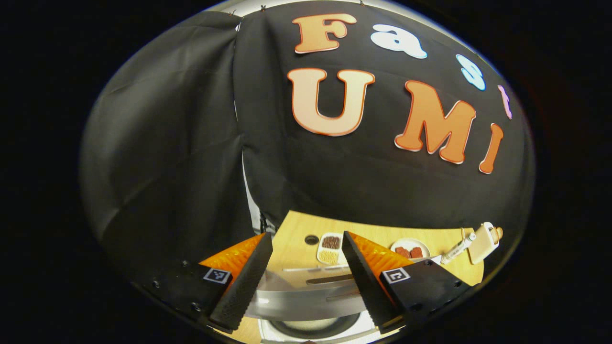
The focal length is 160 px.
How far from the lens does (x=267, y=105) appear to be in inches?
23.20

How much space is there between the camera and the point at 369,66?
378mm

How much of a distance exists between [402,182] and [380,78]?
46.8 centimetres

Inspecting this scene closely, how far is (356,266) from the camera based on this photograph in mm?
94

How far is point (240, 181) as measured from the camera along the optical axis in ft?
2.641

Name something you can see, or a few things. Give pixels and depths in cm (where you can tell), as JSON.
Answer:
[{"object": "rice cooker", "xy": [306, 306]}, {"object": "divided tray", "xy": [330, 248], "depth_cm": 47.4}, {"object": "plate", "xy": [409, 248], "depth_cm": 43.9}]

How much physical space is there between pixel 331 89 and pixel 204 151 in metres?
0.566

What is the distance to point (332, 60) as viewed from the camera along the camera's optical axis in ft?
1.339

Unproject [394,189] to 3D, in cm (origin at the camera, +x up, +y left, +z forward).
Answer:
(-8.2, -37.2, 57.3)

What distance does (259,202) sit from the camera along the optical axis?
89.5cm

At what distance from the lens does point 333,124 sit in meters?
0.535

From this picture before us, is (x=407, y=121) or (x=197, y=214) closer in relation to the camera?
(x=407, y=121)

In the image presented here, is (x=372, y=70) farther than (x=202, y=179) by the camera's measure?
No

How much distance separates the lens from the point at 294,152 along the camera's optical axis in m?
0.660

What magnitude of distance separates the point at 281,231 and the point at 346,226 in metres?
0.272

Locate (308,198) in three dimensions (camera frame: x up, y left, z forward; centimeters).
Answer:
(-14.7, -0.4, 76.0)

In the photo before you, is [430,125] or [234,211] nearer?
[430,125]

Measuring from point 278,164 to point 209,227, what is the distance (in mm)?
525
